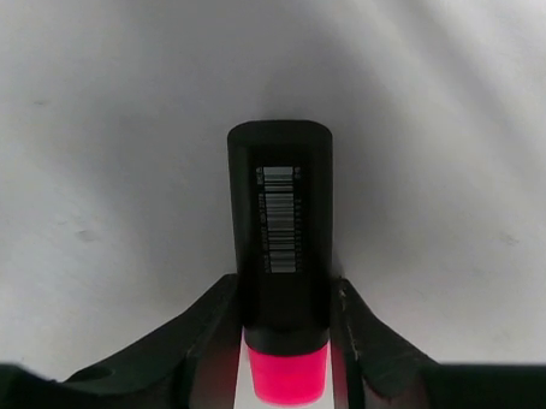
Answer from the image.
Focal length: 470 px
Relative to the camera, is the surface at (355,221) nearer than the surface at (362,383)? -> no
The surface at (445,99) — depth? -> ~0.11 m
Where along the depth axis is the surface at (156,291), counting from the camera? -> ~0.16 m
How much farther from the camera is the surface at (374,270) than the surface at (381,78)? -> ~0.04 m
